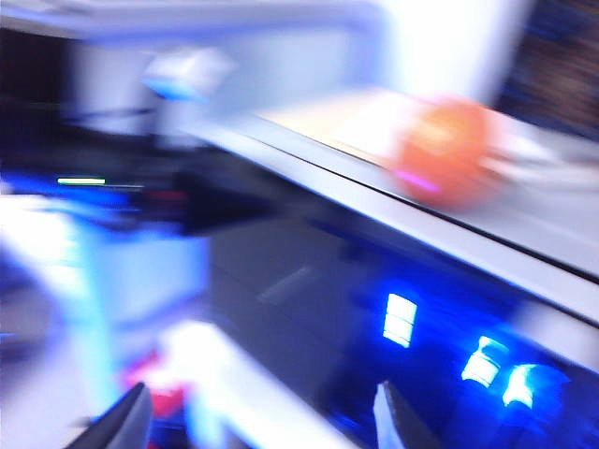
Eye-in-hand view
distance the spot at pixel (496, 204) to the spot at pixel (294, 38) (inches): 19.7
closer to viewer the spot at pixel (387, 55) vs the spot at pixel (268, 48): spot at pixel (268, 48)
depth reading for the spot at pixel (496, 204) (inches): 12.8
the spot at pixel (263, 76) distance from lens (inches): 26.8
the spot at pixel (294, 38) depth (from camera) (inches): 27.6
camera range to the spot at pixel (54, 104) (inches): 11.7
